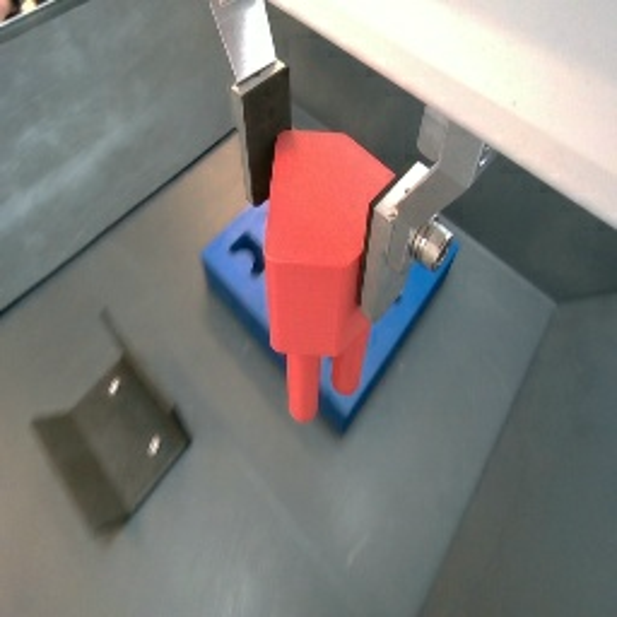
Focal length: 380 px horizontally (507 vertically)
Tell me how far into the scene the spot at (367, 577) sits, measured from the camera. about 0.36 m
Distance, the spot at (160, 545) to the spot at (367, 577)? about 0.20 m
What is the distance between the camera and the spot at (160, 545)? about 0.36 m
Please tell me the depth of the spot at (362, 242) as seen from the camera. about 0.12 m
